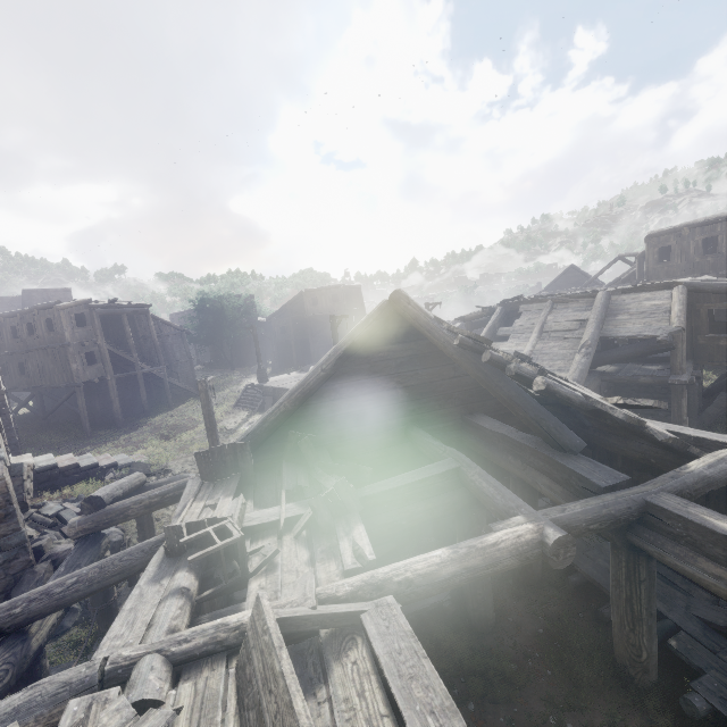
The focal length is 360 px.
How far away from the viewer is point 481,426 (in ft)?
27.1

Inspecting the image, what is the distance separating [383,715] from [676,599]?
7186 mm

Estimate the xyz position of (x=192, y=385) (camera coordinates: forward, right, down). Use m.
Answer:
(37.69, -17.72, 2.30)

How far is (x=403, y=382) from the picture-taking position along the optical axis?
8.68 meters

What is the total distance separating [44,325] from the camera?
84.9 feet

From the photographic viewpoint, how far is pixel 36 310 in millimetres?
25828

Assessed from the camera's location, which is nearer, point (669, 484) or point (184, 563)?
point (184, 563)

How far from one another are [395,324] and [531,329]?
10117 millimetres

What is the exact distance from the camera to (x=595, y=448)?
8617 mm

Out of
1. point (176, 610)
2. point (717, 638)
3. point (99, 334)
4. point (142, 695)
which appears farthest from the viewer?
point (99, 334)

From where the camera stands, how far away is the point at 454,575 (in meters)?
4.04

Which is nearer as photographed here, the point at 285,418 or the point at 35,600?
the point at 35,600

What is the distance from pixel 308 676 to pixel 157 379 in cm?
3565

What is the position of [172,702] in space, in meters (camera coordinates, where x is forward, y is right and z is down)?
(3.03, -1.59, 2.82)

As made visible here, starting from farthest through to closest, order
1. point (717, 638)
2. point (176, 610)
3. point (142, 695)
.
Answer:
point (717, 638)
point (176, 610)
point (142, 695)

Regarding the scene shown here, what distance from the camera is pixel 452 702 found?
265 cm

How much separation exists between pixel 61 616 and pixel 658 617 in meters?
10.3

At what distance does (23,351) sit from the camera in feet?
88.6

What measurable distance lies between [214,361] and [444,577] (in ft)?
186

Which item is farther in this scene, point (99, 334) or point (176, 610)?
point (99, 334)

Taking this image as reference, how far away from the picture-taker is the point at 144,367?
3048 centimetres

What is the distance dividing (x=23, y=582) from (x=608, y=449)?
1411 cm

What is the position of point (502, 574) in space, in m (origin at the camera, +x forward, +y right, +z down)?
(8.36, 3.20, 4.85)
